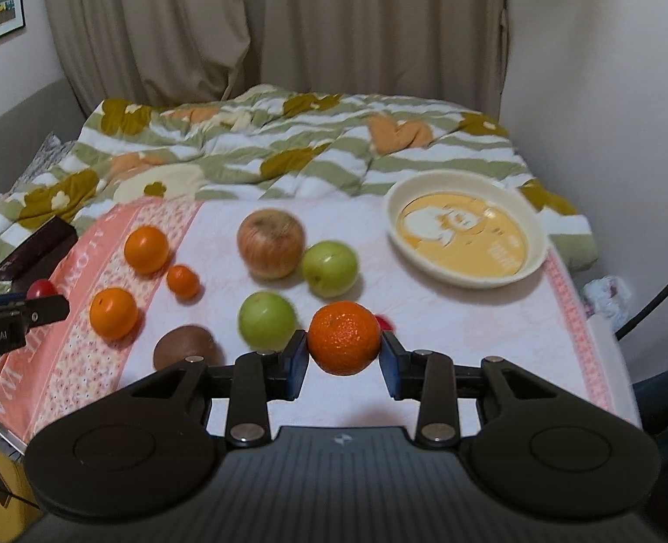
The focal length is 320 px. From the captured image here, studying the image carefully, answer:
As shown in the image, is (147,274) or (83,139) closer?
(147,274)

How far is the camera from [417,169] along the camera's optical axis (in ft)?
2.73

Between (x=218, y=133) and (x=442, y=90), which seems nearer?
(x=218, y=133)

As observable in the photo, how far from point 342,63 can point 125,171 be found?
101.2 cm

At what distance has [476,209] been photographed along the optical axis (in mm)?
396

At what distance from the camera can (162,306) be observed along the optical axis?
12.52 inches

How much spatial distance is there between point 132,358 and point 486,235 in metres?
0.42

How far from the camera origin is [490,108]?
3.960ft

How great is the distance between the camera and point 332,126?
3.243ft

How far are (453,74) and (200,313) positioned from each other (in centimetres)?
149.3

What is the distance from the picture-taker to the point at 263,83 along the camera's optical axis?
128.8 centimetres

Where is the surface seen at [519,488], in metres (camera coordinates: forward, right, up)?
(0.037, 0.030, -0.036)

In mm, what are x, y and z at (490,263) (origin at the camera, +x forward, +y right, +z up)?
(333, 174, 8)

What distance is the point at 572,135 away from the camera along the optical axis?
72.8cm

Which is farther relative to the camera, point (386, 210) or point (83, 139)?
point (83, 139)

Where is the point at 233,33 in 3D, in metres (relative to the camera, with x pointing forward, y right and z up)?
(1.013, -0.417, 0.957)

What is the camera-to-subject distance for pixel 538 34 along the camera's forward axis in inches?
28.92

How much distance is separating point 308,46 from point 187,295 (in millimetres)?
1339

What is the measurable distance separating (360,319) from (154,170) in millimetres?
901

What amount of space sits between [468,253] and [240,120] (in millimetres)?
997

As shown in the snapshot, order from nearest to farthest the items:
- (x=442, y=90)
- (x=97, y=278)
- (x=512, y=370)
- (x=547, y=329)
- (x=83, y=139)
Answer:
(x=512, y=370) < (x=547, y=329) < (x=97, y=278) < (x=83, y=139) < (x=442, y=90)

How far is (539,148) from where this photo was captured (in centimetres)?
93.0

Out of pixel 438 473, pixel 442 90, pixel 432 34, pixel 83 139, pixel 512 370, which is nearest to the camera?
pixel 438 473
